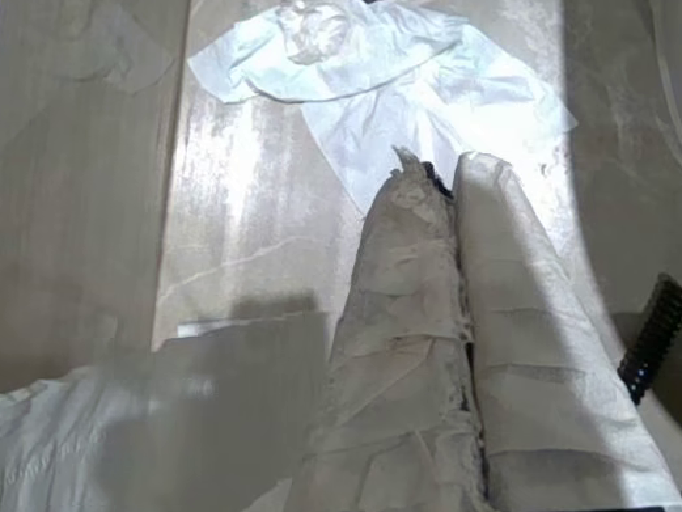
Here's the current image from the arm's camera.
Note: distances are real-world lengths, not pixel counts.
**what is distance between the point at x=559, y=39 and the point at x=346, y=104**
~167 mm

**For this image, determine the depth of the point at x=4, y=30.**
I'd estimate 367 mm.

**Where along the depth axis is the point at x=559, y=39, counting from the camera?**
The point at x=559, y=39 sits about 629 mm away.

